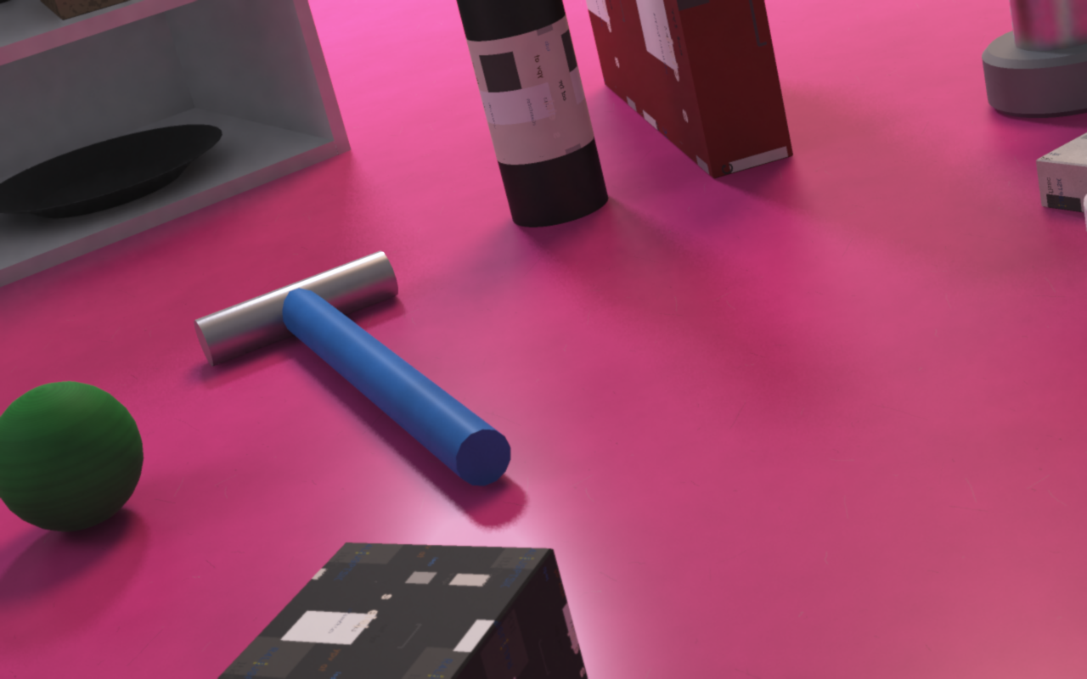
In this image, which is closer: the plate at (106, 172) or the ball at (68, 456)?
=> ball
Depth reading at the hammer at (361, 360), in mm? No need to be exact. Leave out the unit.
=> 793
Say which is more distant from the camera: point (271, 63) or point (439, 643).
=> point (271, 63)
